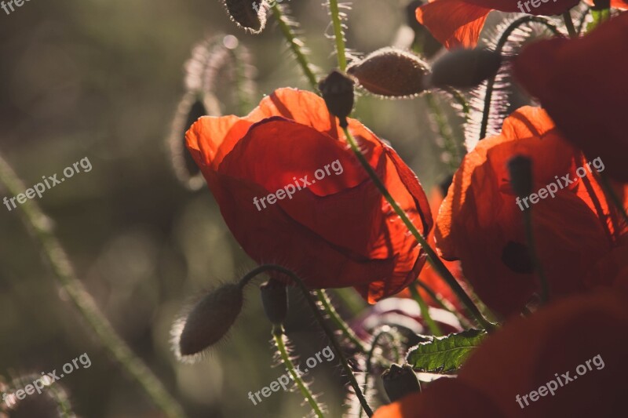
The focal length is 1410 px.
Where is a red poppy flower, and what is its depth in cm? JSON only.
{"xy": [313, 194], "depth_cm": 33.4}
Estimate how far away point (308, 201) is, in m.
0.33
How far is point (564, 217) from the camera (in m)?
0.31
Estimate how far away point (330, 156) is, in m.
0.34
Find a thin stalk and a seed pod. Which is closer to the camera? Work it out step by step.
Thin stalk: at (421, 239), depth ~ 31.2 cm
Seed pod: at (391, 73), depth ~ 34.8 cm
Comparison: 31.2 < 34.8
Closer to the camera: thin stalk
